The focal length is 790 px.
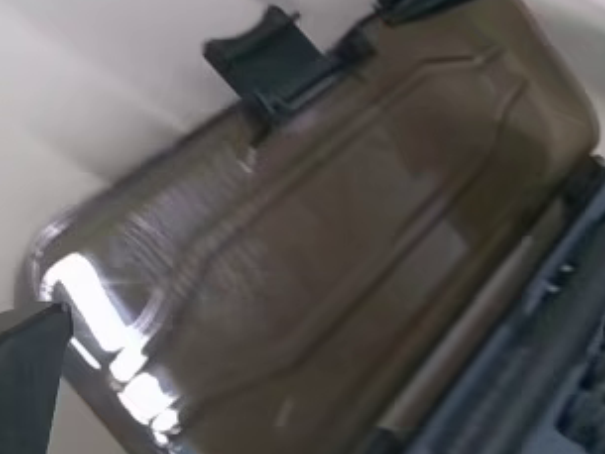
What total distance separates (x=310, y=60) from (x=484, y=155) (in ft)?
0.220

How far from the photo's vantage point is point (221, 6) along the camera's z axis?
306mm

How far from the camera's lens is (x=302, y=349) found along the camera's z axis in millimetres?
202

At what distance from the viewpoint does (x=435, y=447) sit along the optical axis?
19.1cm

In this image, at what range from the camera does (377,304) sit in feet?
0.726

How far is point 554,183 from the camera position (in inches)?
10.79

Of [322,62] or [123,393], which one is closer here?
[123,393]

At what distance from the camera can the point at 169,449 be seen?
0.177 metres

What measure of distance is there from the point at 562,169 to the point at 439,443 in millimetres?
126

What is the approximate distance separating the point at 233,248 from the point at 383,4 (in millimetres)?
98

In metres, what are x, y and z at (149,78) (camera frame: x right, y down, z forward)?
(-0.052, -0.050, 0.268)

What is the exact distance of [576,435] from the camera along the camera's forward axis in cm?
20.4

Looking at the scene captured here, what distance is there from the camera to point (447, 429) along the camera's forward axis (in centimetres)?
19.6

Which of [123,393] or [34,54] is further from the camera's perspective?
[34,54]

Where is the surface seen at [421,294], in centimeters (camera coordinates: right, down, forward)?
(3.4, 2.0, 22.9)

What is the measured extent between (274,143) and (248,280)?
5.1 cm

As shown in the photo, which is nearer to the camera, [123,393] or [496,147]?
[123,393]

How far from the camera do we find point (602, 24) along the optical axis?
37.5cm

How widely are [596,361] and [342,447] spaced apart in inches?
3.12

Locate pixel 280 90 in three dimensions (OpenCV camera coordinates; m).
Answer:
(-0.007, -0.043, 0.251)

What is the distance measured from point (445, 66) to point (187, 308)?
13.8 cm
